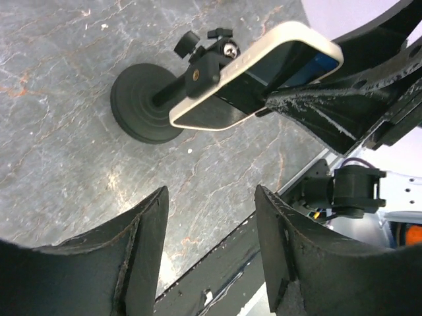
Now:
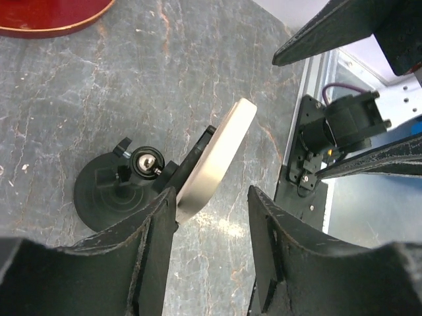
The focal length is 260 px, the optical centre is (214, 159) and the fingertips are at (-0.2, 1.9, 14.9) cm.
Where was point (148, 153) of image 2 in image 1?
[233, 43]
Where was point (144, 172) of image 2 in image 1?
[225, 54]
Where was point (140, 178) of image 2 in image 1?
[221, 54]
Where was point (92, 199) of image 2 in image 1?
[132, 87]
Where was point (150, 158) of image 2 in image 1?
[233, 49]
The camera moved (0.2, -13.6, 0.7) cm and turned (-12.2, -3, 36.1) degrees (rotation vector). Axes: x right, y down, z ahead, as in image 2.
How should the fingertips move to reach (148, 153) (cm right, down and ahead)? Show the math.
In image 1: (233, 43)
Lens distortion: small
Corrected for the turn = (233, 43) rotated by (12.2, 3, -36.1) degrees = (150, -19)
Disparity in y = -19 − 153 = -172 px
Pixels from centre = -19 − 159 = -178 px
Depth = (focal length × move down − pixels from centre × move ahead) ÷ disparity = (260 × (-13.6) − (-178) × 0.7) ÷ (-172) = (-3536 − (-124.6)) ÷ (-172) = -3411.4 ÷ (-172) = 19.8 cm
Right of the camera = (x − centre x) × depth ÷ focal length = (148 − 214) × 19.8 ÷ 260 = -5.0 cm
Down from the camera = (y − centre y) × depth ÷ focal length = (153 − 159) × 19.8 ÷ 260 = -0.5 cm
Offset = (right, down, depth) − fingertips = (-5.0, -0.5, 19.8) − (-0.2, 1.9, 14.9) = (-4.8, -2.4, 4.9) cm
Between the fingers? no
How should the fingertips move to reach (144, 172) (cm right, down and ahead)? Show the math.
In image 1: (225, 54)
Lens distortion: small
Corrected for the turn = (225, 54) rotated by (12.2, 3, -36.1) degrees = (150, -2)
Disparity in y = -2 − 172 = -174 px
Pixels from centre = -2 − 159 = -161 px
Depth = (focal length × move down − pixels from centre × move ahead) ÷ disparity = (260 × (-13.6) − (-161) × 0.7) ÷ (-174) = (-3536 − (-112.7)) ÷ (-174) = -3423.3 ÷ (-174) = 19.7 cm
Right of the camera = (x − centre x) × depth ÷ focal length = (144 − 214) × 19.7 ÷ 260 = -5.3 cm
Down from the camera = (y − centre y) × depth ÷ focal length = (172 − 159) × 19.7 ÷ 260 = 1.0 cm
Offset = (right, down, depth) − fingertips = (-5.3, 1.0, 19.7) − (-0.2, 1.9, 14.9) = (-5.1, -0.9, 4.8) cm
Between the fingers? no
